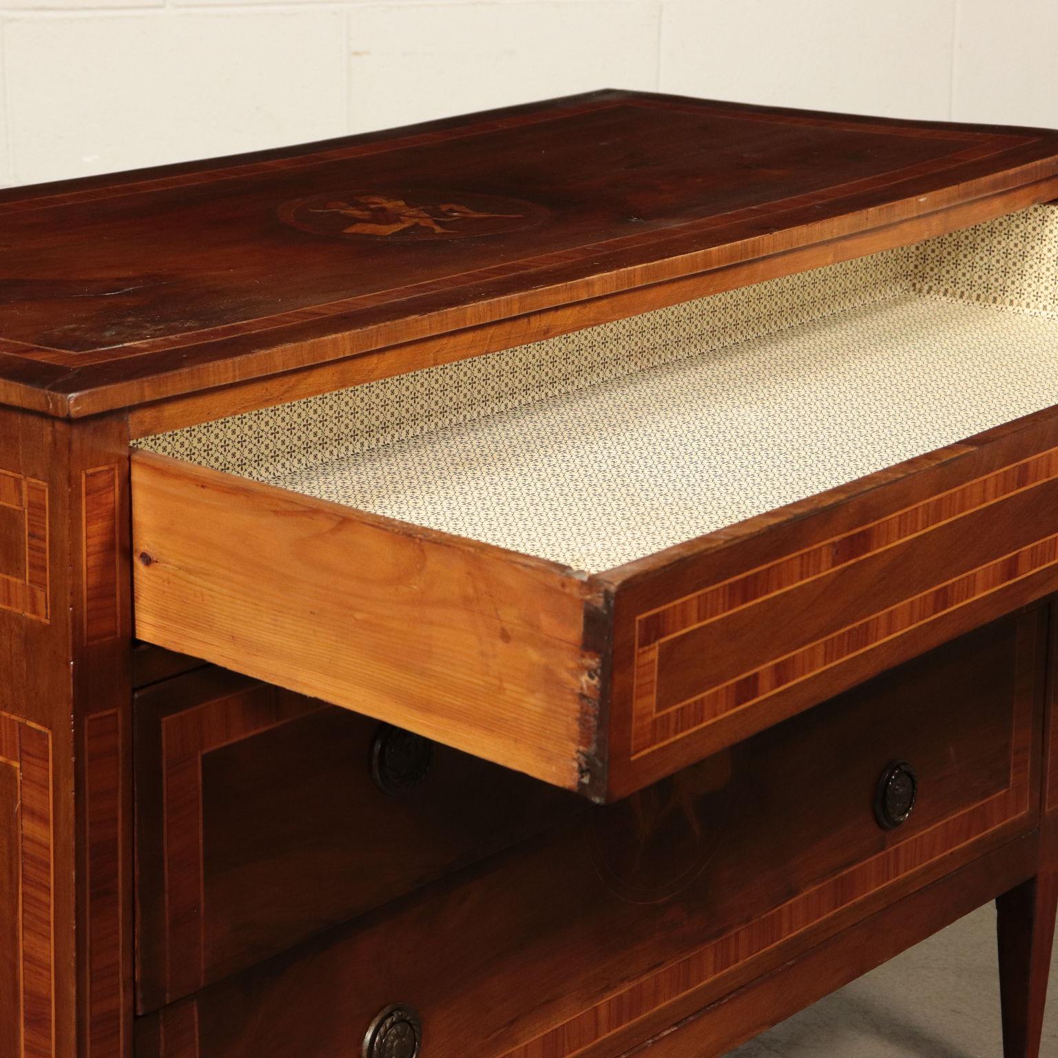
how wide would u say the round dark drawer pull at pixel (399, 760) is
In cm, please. 5.3cm
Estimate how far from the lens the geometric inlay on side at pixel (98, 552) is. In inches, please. 83.9in
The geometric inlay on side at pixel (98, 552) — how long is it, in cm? 13.2cm
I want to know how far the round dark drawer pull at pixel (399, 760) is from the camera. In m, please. 2.393m
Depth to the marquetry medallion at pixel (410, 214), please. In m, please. 2.726m
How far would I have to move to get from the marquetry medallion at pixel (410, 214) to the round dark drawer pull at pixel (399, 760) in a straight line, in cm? 60.5cm
